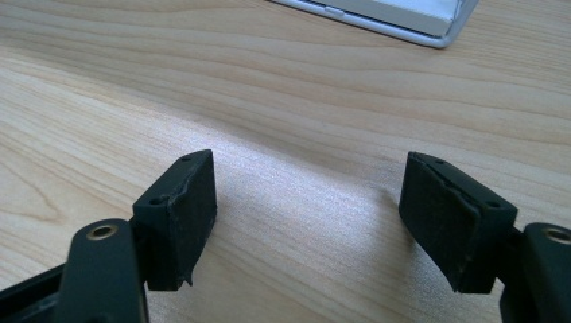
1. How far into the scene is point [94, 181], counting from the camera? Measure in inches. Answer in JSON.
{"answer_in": 4.4}
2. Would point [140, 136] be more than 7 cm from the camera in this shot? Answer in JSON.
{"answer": true}
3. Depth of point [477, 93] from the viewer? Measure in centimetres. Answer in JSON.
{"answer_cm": 13.2}
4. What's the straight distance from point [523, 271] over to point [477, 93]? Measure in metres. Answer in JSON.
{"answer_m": 0.099}
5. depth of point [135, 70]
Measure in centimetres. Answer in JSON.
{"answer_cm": 13.8}
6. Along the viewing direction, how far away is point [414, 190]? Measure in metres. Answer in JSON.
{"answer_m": 0.084}
